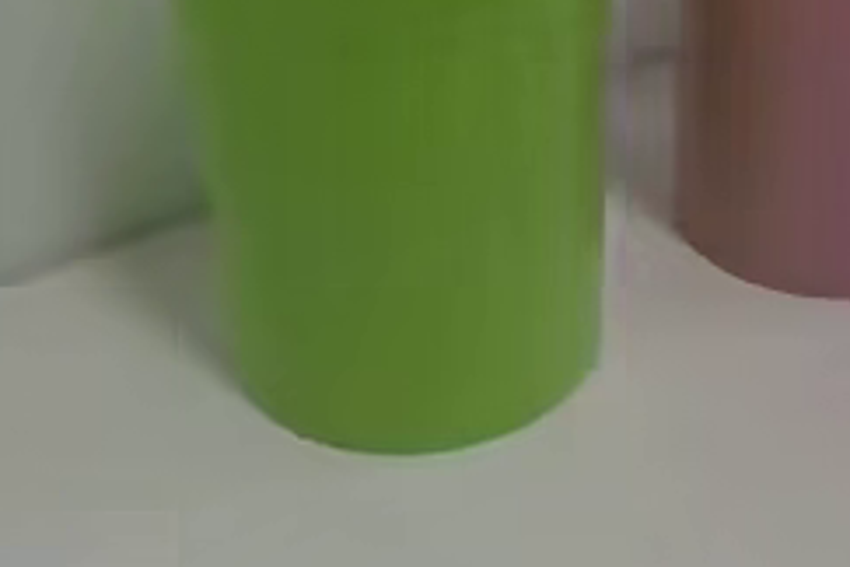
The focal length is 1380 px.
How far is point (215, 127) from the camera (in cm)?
46.8
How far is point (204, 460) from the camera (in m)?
0.523
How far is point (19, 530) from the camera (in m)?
0.492
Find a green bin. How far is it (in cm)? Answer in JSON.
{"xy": [393, 33], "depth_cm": 41.9}
